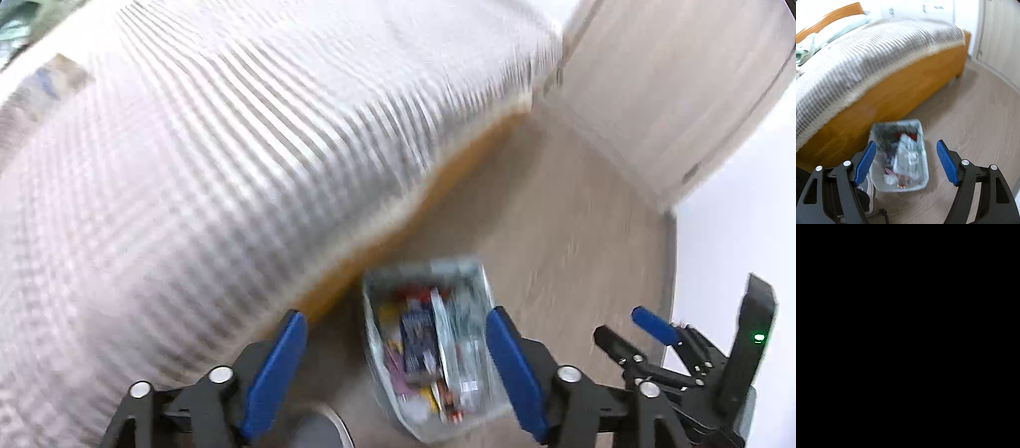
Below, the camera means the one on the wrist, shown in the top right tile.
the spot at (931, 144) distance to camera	54.8 cm.
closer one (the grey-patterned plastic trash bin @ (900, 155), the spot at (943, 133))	The grey-patterned plastic trash bin @ (900, 155).
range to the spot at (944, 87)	77.8 cm.
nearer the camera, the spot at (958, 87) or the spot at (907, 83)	The spot at (907, 83).
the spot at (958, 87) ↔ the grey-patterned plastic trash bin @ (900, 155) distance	68.8 cm.
